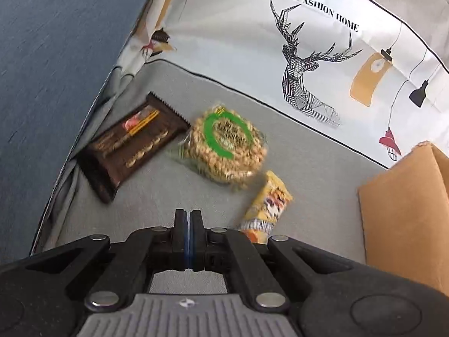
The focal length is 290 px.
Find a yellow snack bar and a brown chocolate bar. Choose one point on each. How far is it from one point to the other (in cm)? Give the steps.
Yellow snack bar: at (267, 207), depth ≈ 25.1 cm
Brown chocolate bar: at (133, 144), depth ≈ 24.8 cm
Difference across the image ≈ 13.4 cm
Depth difference = 25.1 - 24.8 = 0.3 cm
Straight-line distance = √(difference across the image² + depth difference²) = √(13.4² + 0.3²) = 13.4 cm
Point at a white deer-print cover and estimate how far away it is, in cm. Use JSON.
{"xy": [310, 53], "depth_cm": 43.6}
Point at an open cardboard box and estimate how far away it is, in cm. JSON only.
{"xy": [425, 236], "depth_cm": 21.5}
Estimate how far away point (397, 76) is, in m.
0.450
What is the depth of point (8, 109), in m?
0.096
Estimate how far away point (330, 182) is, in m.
0.343
